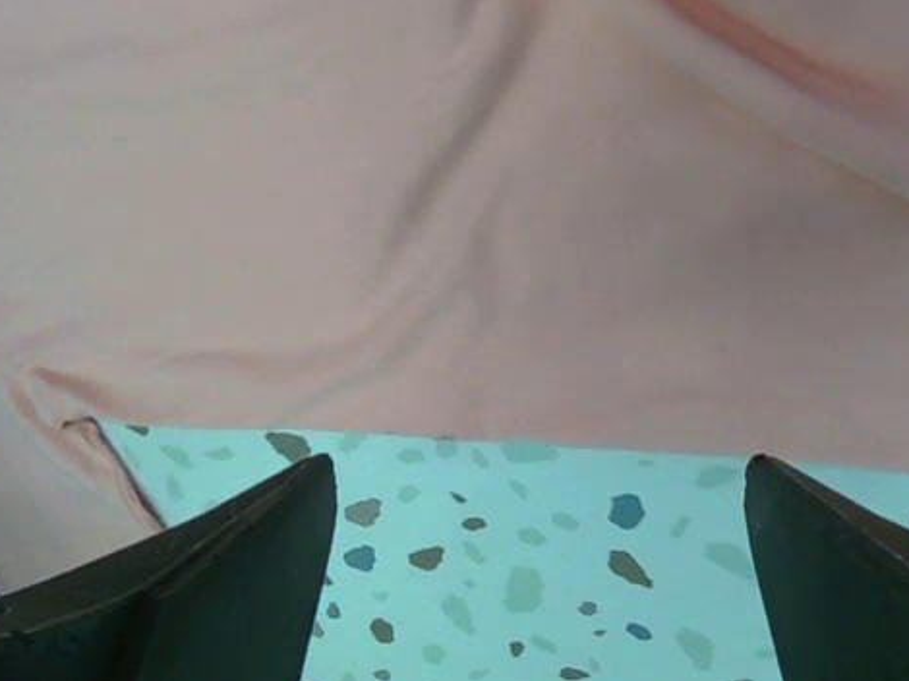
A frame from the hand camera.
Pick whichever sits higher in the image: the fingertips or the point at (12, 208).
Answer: The point at (12, 208) is higher in the image.
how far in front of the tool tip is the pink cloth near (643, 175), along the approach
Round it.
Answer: The pink cloth near (643, 175): 0.09 metres.
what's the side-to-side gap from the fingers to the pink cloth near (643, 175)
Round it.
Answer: That's 0.03 metres to the right.
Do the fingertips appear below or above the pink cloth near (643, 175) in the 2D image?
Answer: The fingertips appear below the pink cloth near (643, 175) in the 2D image.
